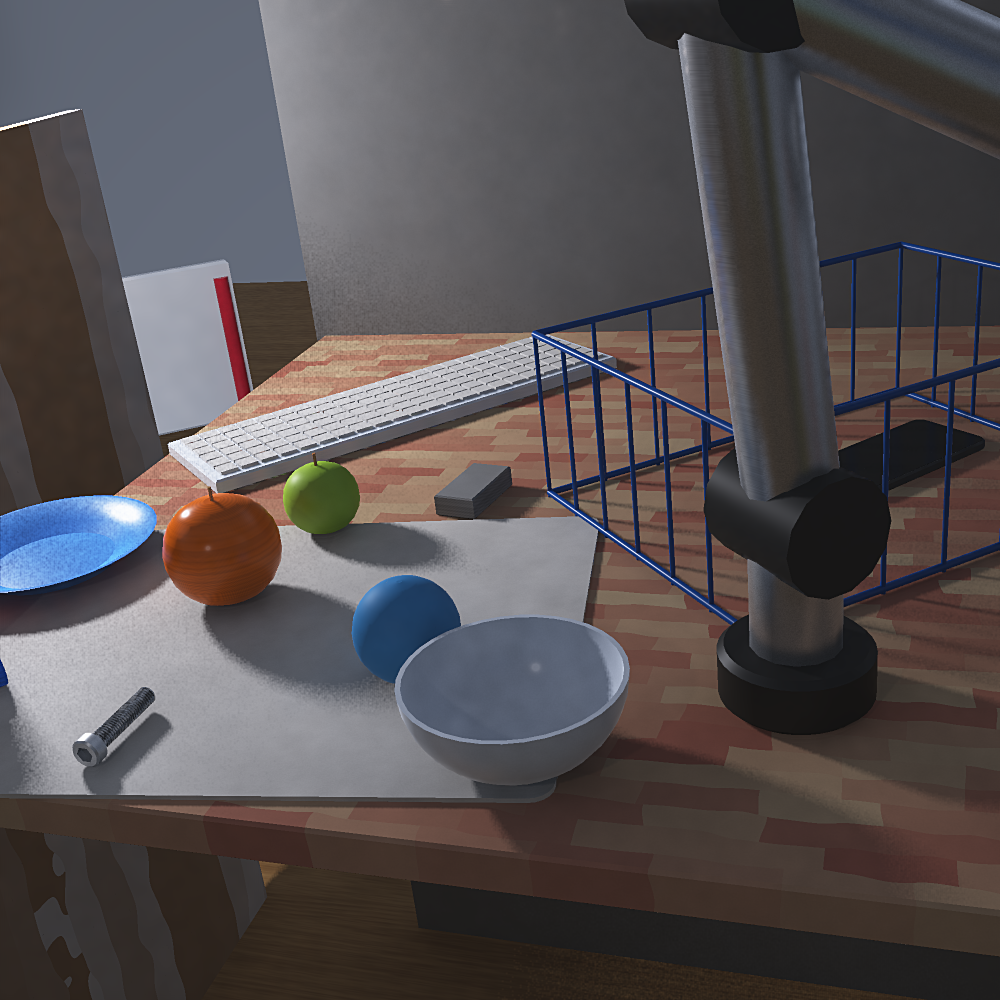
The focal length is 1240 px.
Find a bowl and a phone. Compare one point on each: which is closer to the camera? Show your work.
Bowl: at (514, 696), depth ~ 72.0 cm
Phone: at (908, 452), depth ~ 98.6 cm
Depths: 72.0 < 98.6
Answer: bowl
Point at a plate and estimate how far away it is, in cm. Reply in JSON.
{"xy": [68, 541], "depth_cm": 100.4}
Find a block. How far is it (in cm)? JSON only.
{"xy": [473, 491], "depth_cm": 98.2}
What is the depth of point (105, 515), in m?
1.024
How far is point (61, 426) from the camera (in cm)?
146.7
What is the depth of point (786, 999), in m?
1.692
